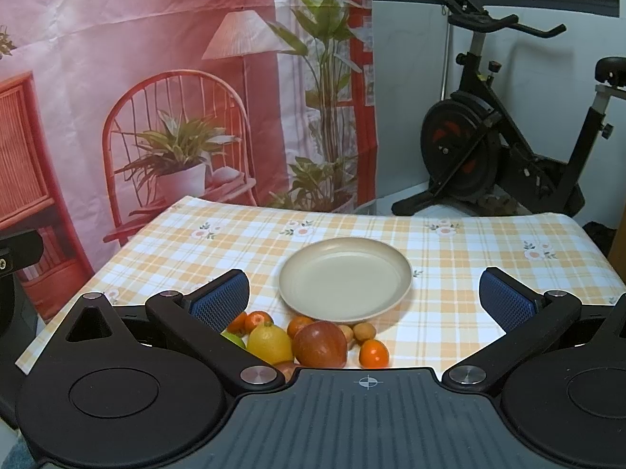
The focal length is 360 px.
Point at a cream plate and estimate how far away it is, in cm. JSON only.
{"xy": [339, 279], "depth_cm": 52.9}
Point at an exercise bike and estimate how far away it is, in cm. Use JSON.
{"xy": [476, 150], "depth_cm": 146.4}
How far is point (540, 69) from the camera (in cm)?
137.8
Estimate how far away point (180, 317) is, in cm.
7.5
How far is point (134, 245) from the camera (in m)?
0.61
